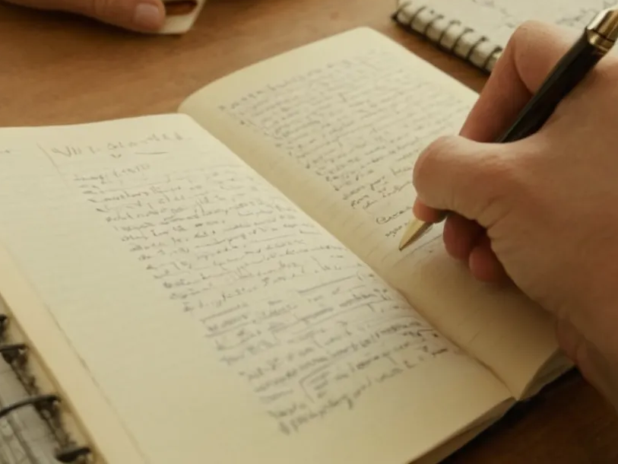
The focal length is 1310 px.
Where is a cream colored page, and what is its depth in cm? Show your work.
Location: (366, 175)
Edge pixels: (276, 58), (536, 370)
Size in pixels = √((536 − 276)² + (370 − 58)²) = 406 px
Physical size ≈ 16.4 cm
Distance = focal length × physical size ÷ size in pixels = 1310 × 16.4 ÷ 406 = 52.9 cm
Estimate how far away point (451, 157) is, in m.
0.46
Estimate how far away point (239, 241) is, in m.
0.47
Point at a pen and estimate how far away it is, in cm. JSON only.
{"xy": [552, 89], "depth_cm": 46.3}
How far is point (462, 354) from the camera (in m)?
0.45
